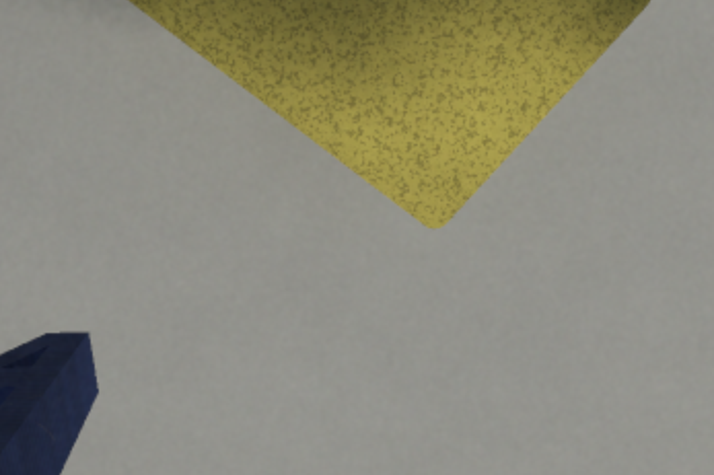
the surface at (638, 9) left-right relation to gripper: right
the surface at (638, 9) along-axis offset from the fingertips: 7.4 cm
